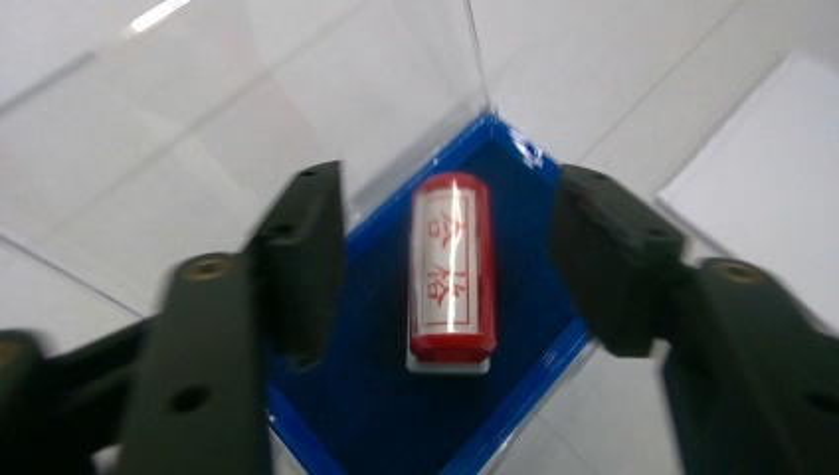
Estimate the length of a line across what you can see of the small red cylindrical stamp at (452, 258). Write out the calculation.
Real size ≈ 5.8 cm
Edge pixels: (452, 173), (452, 373)
Size in pixels = 373 - 173 = 200 px
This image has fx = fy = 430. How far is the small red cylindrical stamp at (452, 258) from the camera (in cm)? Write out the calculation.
Depth = focal length × real size / size in pixels = 430 × 5.8 / 200 = 12.5 cm
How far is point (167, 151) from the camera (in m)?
0.184
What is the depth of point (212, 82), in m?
0.198
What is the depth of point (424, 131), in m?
0.185
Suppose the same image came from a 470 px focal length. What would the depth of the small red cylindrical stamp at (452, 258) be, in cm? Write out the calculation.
Depth = focal length × real size / size in pixels = 470 × 5.8 / 200 = 13.6 cm
